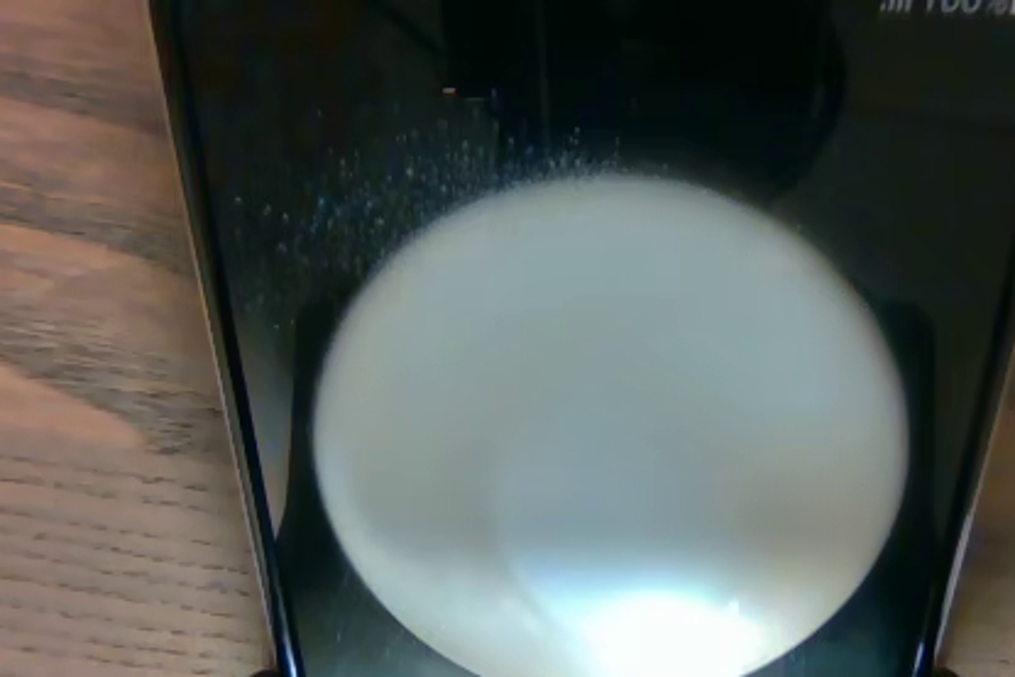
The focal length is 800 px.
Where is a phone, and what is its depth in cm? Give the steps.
Pixel: (602, 465)
Opposite edges: (236, 439), (986, 439)
Size in the image = 986 - 236 = 750 px
Real size ≈ 7.4 cm
Depth = focal length · real size / size in the image = 800 · 7.4 / 750 = 7.9 cm
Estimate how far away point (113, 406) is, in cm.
8.1
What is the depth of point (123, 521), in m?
0.087
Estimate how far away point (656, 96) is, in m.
0.064
